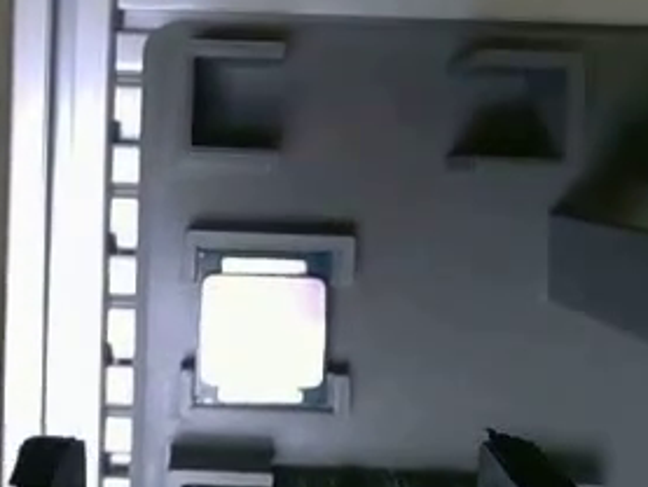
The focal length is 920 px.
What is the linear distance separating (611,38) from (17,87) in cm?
21.2

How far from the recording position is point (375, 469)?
33.6 cm

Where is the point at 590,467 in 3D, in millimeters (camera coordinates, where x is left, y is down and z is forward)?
(-93, 78, 345)

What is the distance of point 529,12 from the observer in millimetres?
332

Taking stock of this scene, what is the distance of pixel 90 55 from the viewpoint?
1.042 feet

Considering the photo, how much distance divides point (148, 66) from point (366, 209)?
91 mm

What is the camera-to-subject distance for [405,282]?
1.086 ft

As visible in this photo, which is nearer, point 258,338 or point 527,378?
point 258,338

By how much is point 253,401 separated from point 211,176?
7.8 centimetres

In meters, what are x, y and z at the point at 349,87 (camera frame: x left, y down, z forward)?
(-0.008, -0.055, 0.322)

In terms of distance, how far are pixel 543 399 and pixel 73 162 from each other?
18.7 cm

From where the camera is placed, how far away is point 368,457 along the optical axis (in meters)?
0.34

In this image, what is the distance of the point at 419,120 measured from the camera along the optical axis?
1.067ft

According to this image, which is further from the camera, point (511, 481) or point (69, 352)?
point (69, 352)

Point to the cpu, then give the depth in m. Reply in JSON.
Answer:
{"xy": [263, 328], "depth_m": 0.312}

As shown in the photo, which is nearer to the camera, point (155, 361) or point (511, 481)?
point (511, 481)

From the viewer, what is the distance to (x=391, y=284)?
0.33 meters

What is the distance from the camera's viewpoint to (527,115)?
0.33m
